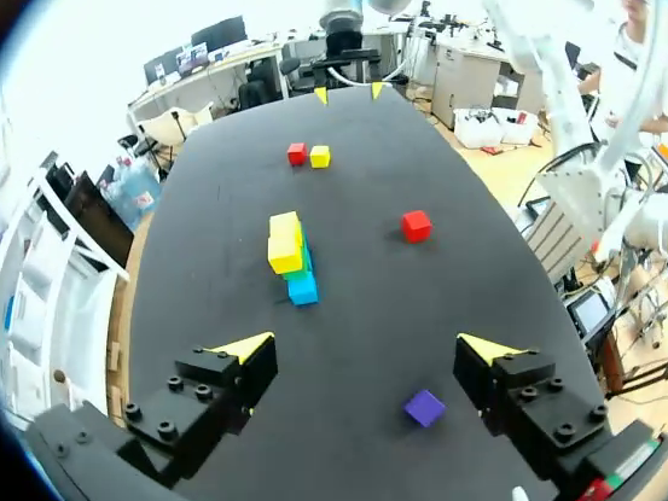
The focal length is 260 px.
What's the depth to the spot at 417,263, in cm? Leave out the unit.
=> 33.4
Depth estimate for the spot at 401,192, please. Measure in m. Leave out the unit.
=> 0.414
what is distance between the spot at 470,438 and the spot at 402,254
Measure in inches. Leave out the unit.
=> 10.3
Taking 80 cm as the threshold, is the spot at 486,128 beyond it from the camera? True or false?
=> true
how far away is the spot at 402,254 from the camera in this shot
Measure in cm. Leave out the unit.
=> 34.6
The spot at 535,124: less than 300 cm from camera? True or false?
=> true
